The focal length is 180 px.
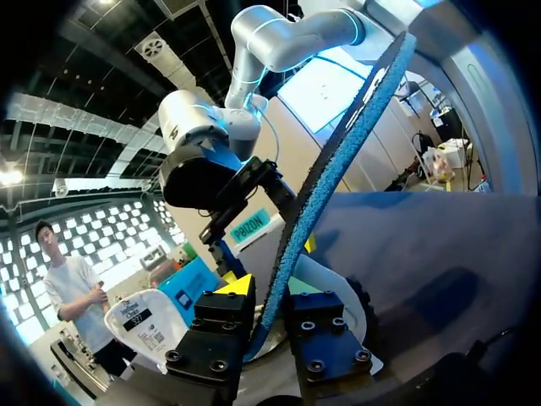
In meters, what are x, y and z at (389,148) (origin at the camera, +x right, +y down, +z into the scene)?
(1.648, -0.805, 1.960)

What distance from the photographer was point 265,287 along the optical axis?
39.7 centimetres

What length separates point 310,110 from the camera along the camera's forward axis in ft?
5.496

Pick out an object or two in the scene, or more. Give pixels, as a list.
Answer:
- insole (338,169)

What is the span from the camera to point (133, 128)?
398.7cm

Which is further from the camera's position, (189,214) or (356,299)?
(189,214)

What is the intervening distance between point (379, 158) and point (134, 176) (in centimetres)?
806.5

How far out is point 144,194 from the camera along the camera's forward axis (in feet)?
21.590

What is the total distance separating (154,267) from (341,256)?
3.776 metres

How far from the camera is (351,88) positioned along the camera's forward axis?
1336mm

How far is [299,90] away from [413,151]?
6.172ft

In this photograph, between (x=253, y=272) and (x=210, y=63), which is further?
(x=210, y=63)

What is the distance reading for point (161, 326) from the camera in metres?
0.124

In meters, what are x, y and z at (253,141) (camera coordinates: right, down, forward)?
(-0.034, -0.137, 0.358)

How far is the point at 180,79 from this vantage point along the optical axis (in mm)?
3612

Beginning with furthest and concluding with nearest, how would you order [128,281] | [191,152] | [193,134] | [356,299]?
[128,281] → [193,134] → [191,152] → [356,299]

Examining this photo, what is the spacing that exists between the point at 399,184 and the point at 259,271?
2.347m

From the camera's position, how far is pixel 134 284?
4.423 m
